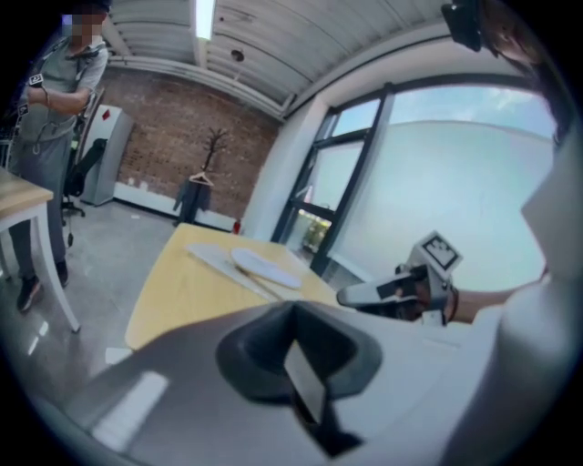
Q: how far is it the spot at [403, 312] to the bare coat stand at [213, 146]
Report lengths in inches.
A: 106.6 inches
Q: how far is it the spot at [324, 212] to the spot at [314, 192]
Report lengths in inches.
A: 23.4 inches
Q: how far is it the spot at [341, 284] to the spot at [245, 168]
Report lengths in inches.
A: 99.1 inches
